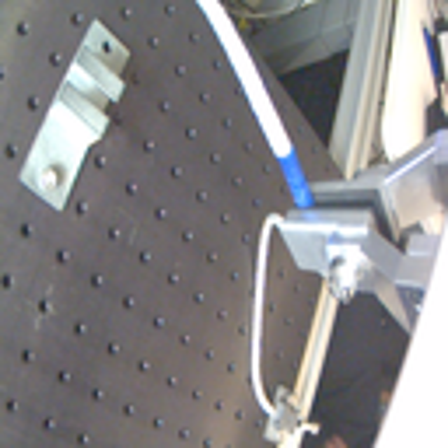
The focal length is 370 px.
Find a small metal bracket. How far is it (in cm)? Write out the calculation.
Pixel: (78, 120)
Endpoints: (52, 102), (106, 129)
Size in the image = √((106 - 52)² + (129 - 102)²) = 60 px
Physical size ≈ 3.2 cm
Distance from the camera = focal length · physical size / size in the image = 370 · 3.2 / 60 = 19.7 cm
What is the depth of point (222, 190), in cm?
27.4
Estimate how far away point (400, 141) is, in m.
0.501
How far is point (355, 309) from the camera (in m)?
0.570
